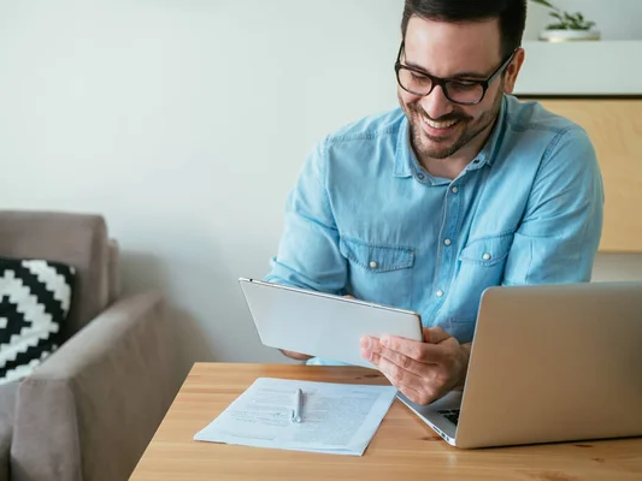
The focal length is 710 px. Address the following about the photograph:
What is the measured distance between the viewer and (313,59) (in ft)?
7.02

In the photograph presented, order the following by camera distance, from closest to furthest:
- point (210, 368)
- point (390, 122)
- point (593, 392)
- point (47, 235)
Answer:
point (593, 392) < point (210, 368) < point (390, 122) < point (47, 235)

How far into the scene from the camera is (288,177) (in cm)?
222

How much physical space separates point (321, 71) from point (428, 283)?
103cm

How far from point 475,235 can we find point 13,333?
1.24 m

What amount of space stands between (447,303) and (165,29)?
4.38ft

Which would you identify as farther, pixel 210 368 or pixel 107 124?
pixel 107 124

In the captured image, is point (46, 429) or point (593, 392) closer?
point (593, 392)

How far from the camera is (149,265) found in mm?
2306

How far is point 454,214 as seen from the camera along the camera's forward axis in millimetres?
1296

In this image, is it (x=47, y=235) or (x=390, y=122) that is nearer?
(x=390, y=122)

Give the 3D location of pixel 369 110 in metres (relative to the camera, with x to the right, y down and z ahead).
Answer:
(0.15, -0.40, 2.16)

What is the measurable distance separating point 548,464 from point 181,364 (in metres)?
1.70

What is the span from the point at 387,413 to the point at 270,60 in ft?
4.63

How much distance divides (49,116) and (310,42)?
0.84 metres

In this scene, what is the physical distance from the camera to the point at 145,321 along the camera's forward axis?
79.0 inches

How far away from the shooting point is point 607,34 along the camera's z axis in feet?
6.86

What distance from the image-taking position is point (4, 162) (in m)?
2.26

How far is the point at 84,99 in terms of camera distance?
2201 millimetres

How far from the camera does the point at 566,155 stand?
1.26m

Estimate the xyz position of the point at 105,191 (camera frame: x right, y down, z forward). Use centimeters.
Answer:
(-68, -15, 226)

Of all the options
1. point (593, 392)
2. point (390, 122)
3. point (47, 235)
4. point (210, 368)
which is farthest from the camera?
point (47, 235)

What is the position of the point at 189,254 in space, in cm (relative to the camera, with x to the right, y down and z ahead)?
(-42, 4, 229)
